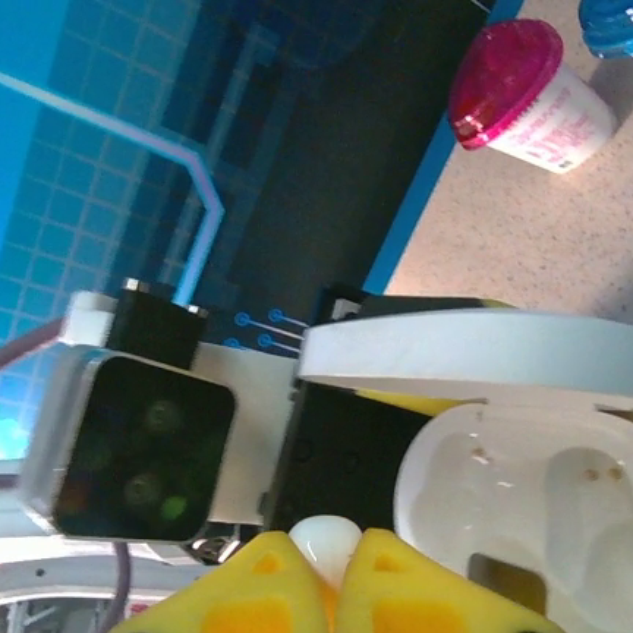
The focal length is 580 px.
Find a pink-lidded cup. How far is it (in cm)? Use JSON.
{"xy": [519, 103], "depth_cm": 40.7}
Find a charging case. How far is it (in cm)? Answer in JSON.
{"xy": [525, 476], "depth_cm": 9.3}
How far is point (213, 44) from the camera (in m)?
0.595
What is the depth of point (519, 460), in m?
0.095
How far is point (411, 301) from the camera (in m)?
0.139
